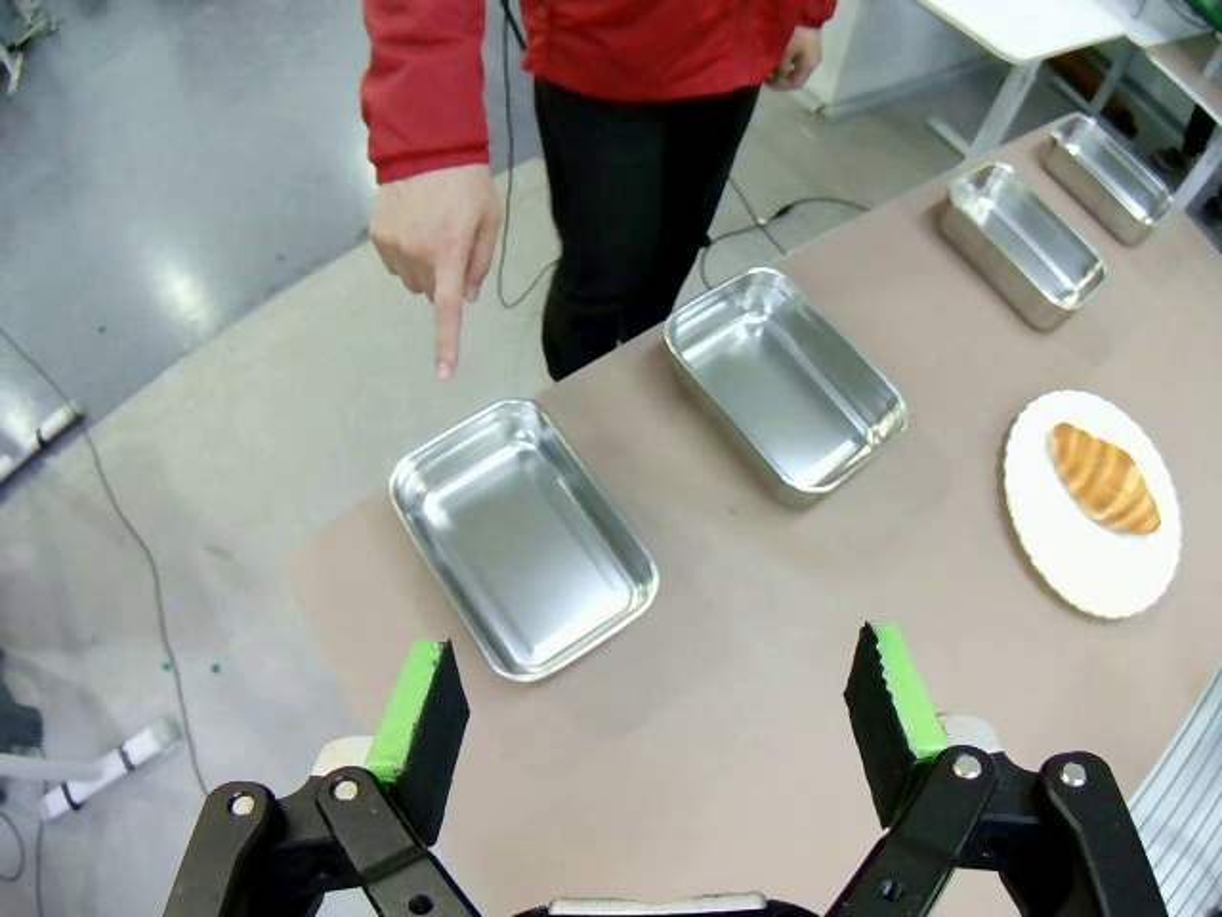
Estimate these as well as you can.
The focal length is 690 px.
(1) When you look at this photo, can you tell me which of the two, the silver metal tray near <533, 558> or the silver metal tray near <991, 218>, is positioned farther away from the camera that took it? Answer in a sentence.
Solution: For the silver metal tray near <533, 558> versus the silver metal tray near <991, 218>, the deeper object is the silver metal tray near <991, 218>.
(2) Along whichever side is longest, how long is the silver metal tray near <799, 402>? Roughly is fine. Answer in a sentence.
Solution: The overall length of the silver metal tray near <799, 402> works out to 19cm.
